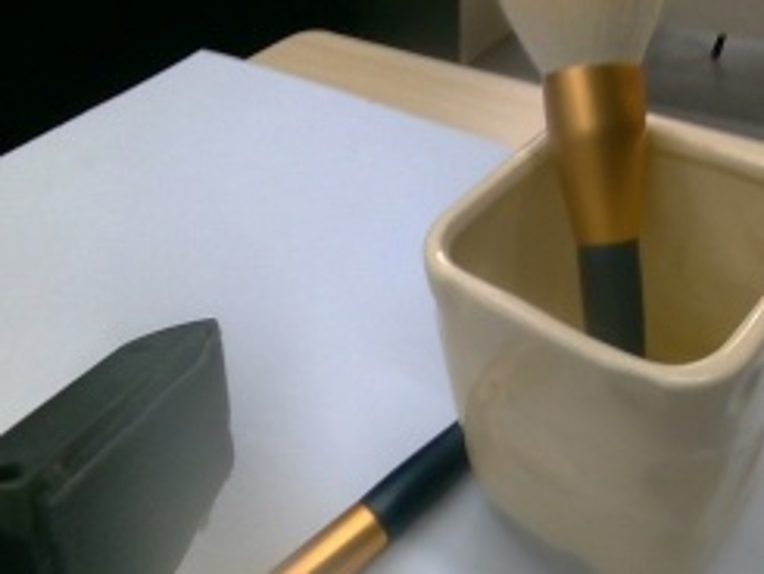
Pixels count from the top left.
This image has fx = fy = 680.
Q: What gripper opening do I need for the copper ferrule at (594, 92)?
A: 0.9 inches
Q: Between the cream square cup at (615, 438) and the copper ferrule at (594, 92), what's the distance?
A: 3.3 inches
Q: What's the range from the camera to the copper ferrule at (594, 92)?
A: 6.6 inches
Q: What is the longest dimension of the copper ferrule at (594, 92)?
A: 1.7 inches
